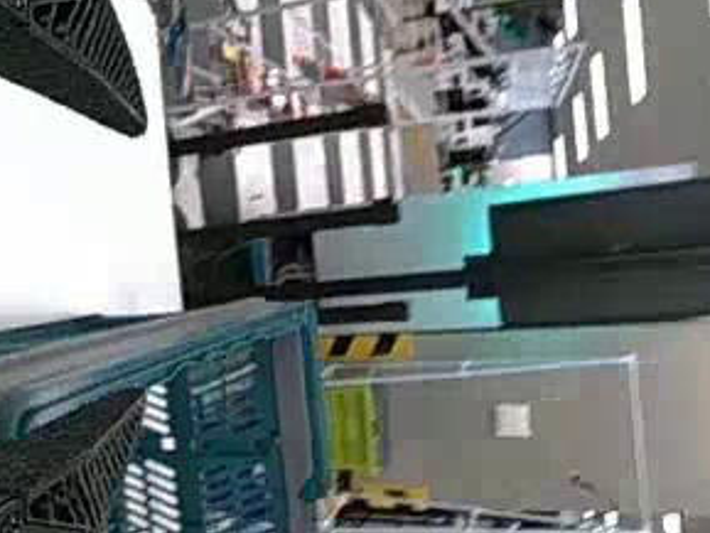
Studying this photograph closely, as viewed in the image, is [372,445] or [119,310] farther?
[372,445]

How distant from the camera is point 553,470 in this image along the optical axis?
2.069 metres

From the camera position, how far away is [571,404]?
2.039 meters

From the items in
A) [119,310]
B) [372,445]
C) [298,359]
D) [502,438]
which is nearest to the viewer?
[298,359]

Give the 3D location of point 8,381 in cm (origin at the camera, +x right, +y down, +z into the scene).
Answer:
(-13.6, 4.5, 20.8)

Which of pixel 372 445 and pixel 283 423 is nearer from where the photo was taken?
pixel 283 423

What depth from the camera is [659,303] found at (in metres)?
1.328

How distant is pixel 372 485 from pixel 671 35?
4372 mm

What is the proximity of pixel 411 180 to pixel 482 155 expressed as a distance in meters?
1.493

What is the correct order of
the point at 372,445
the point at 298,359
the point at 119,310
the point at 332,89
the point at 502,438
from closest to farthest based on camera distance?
the point at 298,359 → the point at 119,310 → the point at 332,89 → the point at 372,445 → the point at 502,438

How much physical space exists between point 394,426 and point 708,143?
3.196 metres

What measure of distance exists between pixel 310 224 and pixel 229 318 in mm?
1419

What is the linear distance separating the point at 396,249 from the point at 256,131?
0.777 metres

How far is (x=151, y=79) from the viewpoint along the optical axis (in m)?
0.684

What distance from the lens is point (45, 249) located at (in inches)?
20.01

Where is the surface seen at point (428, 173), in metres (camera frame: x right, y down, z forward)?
(1.017, -1.293, 7.354)

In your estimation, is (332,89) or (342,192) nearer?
(332,89)

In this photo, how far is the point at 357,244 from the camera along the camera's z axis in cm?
227.1

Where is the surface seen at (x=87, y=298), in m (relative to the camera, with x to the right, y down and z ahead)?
(-0.279, 0.033, 0.551)

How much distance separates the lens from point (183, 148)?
1854mm

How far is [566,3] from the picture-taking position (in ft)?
21.464

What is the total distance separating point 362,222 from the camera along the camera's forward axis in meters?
1.694

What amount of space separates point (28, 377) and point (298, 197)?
10.331ft
